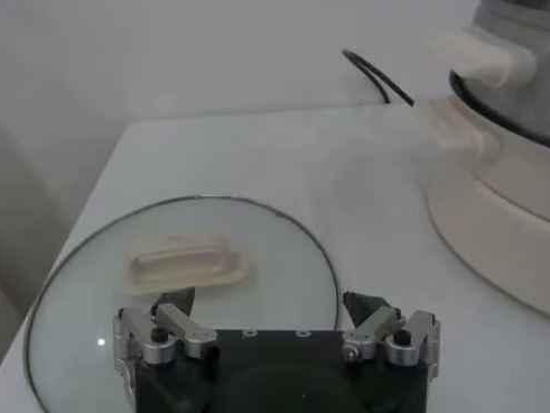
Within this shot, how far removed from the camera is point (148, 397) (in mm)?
133

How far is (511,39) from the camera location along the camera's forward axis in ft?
0.89

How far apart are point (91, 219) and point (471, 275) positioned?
41.9cm

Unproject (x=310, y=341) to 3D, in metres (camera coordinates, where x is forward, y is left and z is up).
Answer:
(0.159, -0.015, -0.058)

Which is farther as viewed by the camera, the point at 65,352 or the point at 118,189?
the point at 118,189

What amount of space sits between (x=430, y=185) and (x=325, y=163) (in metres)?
0.14

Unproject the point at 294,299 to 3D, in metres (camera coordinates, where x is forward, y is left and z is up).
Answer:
(0.340, -0.017, -0.085)

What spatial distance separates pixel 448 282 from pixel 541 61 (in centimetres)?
19.8

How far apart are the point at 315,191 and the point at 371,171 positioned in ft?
0.29

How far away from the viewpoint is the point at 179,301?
0.659ft

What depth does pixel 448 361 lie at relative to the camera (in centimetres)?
30.0

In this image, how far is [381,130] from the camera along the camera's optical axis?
1.905 feet

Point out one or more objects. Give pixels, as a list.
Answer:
- glass lid [183, 281]

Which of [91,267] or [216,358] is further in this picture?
[91,267]

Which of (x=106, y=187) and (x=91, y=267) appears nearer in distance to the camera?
(x=91, y=267)

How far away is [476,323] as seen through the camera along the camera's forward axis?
1.069 ft

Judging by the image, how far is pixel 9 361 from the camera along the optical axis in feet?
0.98

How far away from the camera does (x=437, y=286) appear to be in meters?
0.36
